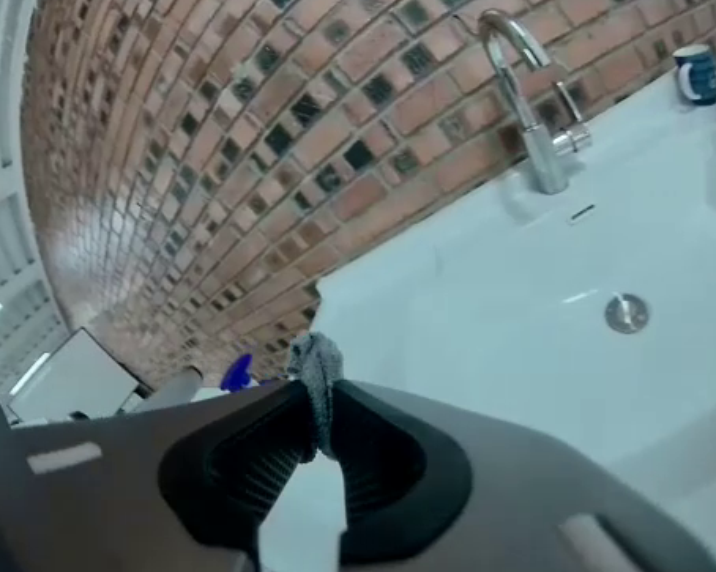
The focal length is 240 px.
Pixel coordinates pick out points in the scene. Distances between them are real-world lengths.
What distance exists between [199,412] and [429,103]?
442 mm

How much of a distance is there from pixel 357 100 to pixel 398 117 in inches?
2.85

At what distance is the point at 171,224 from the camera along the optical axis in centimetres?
53.7

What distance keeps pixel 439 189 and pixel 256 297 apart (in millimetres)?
546

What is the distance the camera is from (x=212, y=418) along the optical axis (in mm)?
64

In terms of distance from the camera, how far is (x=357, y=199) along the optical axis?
43.0cm

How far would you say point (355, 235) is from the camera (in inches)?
18.84

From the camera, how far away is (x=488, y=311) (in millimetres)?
317

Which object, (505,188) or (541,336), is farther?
(505,188)

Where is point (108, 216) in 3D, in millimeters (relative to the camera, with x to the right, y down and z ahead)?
(-894, -237, 560)

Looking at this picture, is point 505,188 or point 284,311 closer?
point 505,188

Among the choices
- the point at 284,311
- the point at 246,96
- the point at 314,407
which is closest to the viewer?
the point at 314,407

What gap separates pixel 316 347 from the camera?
10.8cm

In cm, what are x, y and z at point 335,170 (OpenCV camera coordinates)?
(-3.8, -20.9, 40.1)

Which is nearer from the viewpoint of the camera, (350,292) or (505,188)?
(505,188)

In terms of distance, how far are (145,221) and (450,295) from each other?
0.833m

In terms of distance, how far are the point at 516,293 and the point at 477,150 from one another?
0.234m

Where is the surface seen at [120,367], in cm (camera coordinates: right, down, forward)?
(-232.3, 89.3, 165.0)

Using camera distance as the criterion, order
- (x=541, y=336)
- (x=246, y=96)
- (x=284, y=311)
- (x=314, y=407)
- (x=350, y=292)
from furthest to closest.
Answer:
(x=284, y=311)
(x=350, y=292)
(x=246, y=96)
(x=541, y=336)
(x=314, y=407)

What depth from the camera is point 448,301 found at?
0.352 metres

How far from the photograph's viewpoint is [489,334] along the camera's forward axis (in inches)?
11.92

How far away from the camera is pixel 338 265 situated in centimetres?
53.2

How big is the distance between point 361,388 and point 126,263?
1110 mm
